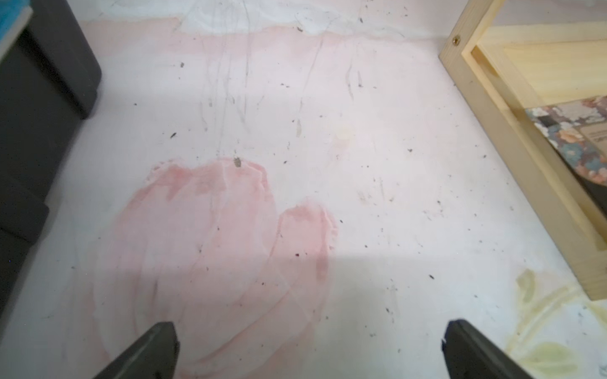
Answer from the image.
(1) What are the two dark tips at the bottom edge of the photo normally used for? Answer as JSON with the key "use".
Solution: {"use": "gripping and picking up objects"}
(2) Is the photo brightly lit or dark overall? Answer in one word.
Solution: Bright
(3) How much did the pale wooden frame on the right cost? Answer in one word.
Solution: Unknown
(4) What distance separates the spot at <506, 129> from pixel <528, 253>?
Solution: about 7.2 centimetres
